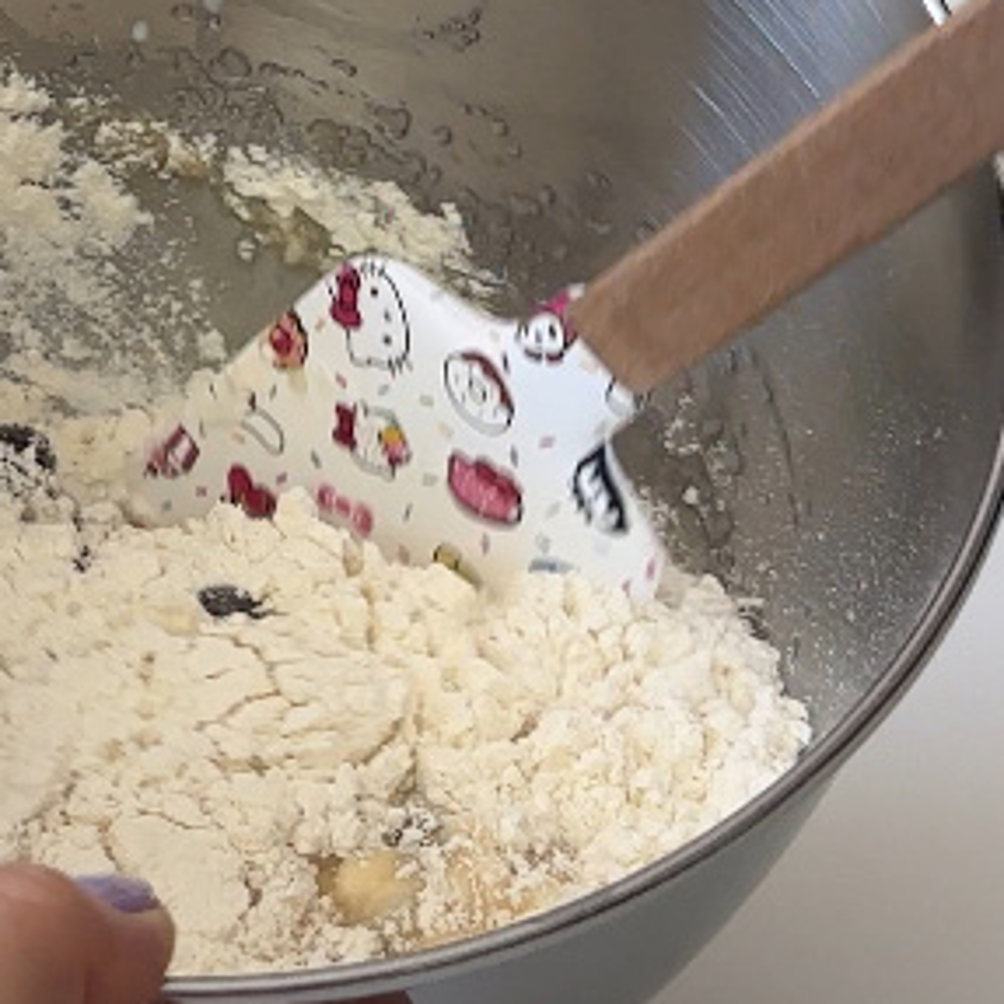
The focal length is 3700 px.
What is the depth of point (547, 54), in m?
0.561
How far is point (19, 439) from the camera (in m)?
0.580
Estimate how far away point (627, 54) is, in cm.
54.8
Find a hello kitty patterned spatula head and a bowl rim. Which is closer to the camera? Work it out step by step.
Hello kitty patterned spatula head: at (421, 432), depth ≈ 54.6 cm
Bowl rim: at (239, 981), depth ≈ 37.3 cm
Comparison: 37.3 < 54.6
Closer: bowl rim
